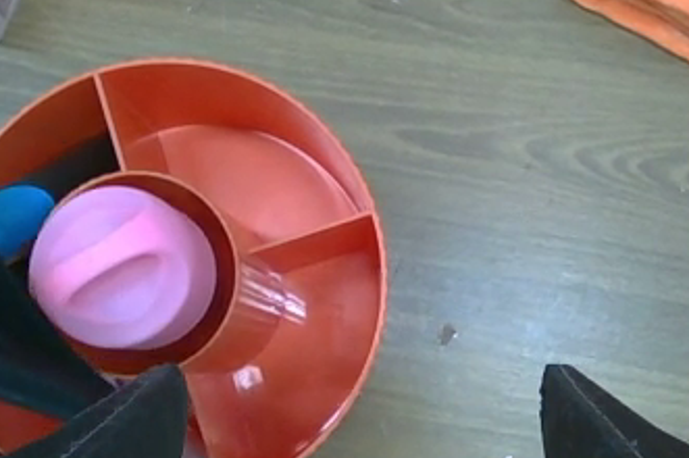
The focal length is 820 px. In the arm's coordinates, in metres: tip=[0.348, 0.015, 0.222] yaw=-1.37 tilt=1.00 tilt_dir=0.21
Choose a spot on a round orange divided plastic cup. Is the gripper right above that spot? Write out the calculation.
Round orange divided plastic cup: at (209, 138)
Where the gripper would land: (383, 384)
Error right in the image ≈ -0.069 m
Error up in the image ≈ 0.100 m
Image right, in the arm's axes = (cos(yaw), sin(yaw)) = (cos(-1.37), sin(-1.37)) = (0.199, -0.980)
Image up, in the arm's axes = (-sin(yaw), cos(yaw)) = (0.980, 0.199)
Move = error right × image right + error up × image up = -0.069 × (0.199, -0.980) + 0.100 × (0.980, 0.199) = (0.084, 0.088) m
Goal = tip + move = (0.348, 0.015) + (0.084, 0.088) = (0.432, 0.103) m
Length of the move = √(0.084² + 0.088²) = 0.122 m
Lined up (within 0.02 m)? 0.122 ≥ 0.02, so no
